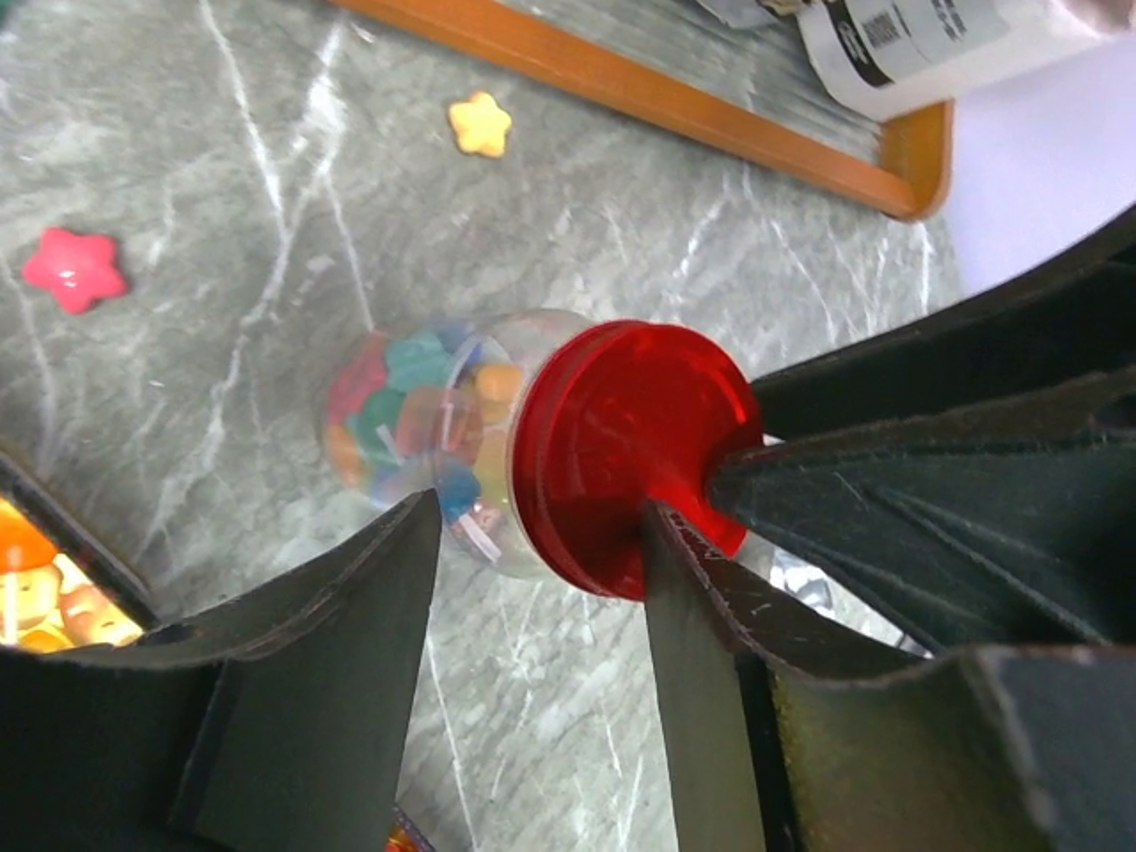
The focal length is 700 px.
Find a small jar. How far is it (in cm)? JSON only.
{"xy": [542, 421], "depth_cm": 14.2}
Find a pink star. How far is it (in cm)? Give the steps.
Position in the image: (73, 265)
Opposite edges: (60, 305), (98, 237)
Size in pixels = sqrt((98 - 60)^2 + (305 - 237)^2) = 78 px
Real size: about 2.2 cm
Depth = focal length * real size / size in pixels = 700 * 2.2 / 78 = 19.7 cm
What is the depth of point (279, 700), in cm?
6.9
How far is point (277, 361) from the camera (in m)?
0.23
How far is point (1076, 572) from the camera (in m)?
0.12
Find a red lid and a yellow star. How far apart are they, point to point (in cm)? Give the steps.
Red lid: at (636, 407), depth: about 15.1 cm
Yellow star: at (480, 123), depth: about 25.9 cm
Offset across the image: about 12.0 cm
Depth offset = 25.9 - 15.1 = 10.8 cm
Total distance = sqrt(offset across the image^2 + depth offset^2) = sqrt(12.0^2 + 10.8^2) = 16.1 cm
